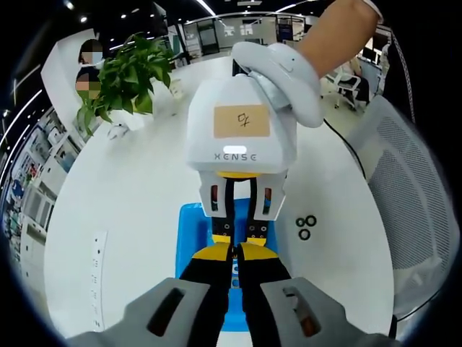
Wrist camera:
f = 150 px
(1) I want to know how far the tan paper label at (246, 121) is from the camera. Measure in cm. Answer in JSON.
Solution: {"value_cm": 6.5}
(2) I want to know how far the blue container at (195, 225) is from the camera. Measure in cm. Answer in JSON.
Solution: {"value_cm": 22.1}
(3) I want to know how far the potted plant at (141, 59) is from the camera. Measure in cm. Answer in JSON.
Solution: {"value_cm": 28.7}
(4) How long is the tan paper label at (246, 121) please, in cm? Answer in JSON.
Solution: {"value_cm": 2.5}
